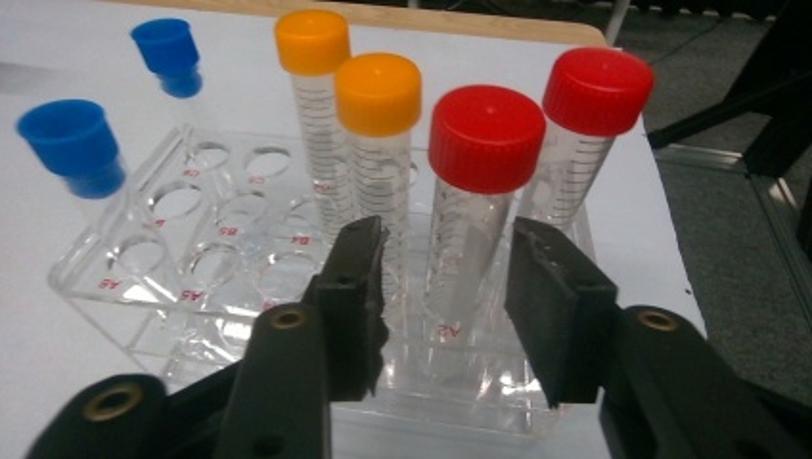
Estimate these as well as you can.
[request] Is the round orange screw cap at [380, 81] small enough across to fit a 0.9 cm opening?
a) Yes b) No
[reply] b
